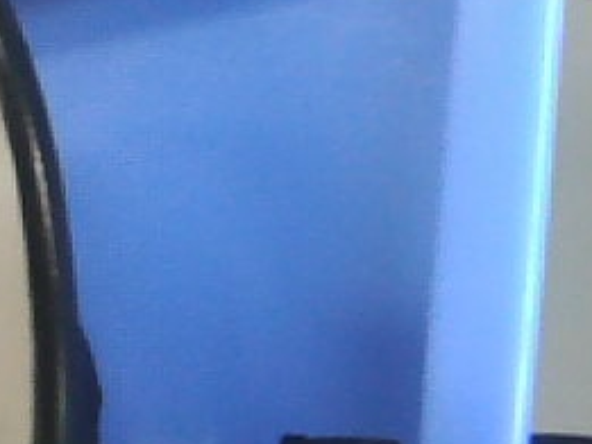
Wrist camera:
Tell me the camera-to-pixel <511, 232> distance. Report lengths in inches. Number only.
4.4
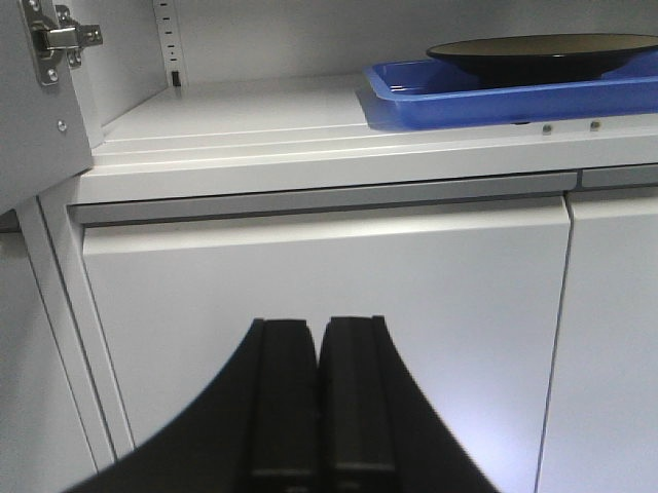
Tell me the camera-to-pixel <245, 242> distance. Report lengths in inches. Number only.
17.7
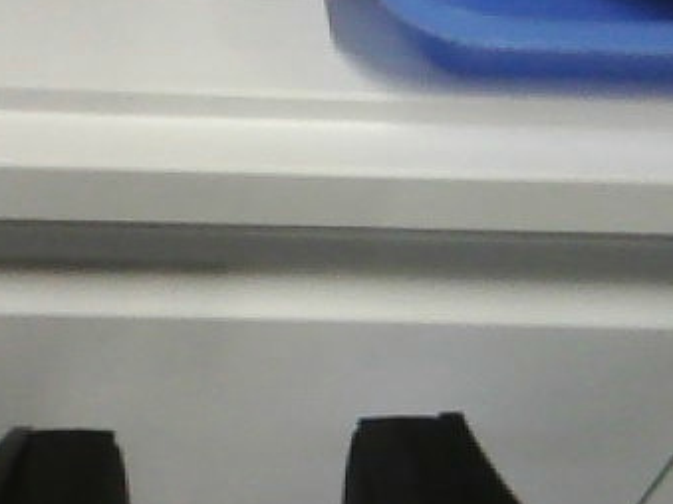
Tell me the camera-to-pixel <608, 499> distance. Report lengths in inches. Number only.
18.1
